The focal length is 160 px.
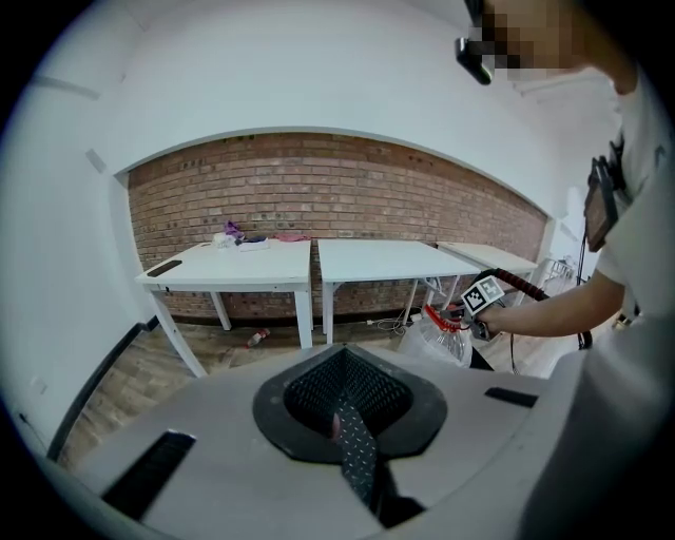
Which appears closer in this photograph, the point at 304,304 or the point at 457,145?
the point at 304,304

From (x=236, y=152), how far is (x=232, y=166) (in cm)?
9.2

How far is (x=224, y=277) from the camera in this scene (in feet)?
1.57

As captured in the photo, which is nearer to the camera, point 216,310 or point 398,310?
point 216,310

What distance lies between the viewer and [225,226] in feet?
2.73

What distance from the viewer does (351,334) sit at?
1.27m

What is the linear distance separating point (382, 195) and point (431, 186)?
43.6 centimetres

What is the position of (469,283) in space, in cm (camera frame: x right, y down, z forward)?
(146.6, 15.6, 152.8)

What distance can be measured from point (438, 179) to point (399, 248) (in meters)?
0.70

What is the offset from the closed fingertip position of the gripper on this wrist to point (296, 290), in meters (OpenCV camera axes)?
(-0.166, 0.021, 0.442)

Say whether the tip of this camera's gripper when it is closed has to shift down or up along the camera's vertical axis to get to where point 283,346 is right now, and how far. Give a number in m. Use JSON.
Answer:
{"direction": "down", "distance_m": 0.536}

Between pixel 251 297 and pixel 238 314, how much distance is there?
0.23 meters

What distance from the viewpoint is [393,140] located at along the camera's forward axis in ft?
2.63

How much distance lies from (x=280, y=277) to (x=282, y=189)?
27.26 inches

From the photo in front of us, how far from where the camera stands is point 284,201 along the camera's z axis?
3.098ft

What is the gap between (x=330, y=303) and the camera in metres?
0.72

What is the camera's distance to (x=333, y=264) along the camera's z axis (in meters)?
0.66

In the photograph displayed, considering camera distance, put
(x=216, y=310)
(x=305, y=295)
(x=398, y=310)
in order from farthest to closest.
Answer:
(x=398, y=310)
(x=216, y=310)
(x=305, y=295)

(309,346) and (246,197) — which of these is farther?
(246,197)

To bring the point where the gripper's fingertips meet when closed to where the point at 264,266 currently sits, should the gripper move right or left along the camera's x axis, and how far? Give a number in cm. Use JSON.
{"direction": "left", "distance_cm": 30.9}

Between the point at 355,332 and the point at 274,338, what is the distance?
67.2cm

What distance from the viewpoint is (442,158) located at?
975mm

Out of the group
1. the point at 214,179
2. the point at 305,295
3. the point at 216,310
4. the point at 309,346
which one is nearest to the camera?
the point at 305,295

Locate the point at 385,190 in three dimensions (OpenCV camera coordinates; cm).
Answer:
(30.6, -55.1, 101.9)

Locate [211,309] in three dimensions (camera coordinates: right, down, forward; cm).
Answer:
(-113.4, 35.0, 114.6)

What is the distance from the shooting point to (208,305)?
3.696 ft

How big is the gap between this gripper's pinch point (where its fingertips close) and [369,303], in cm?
129.9
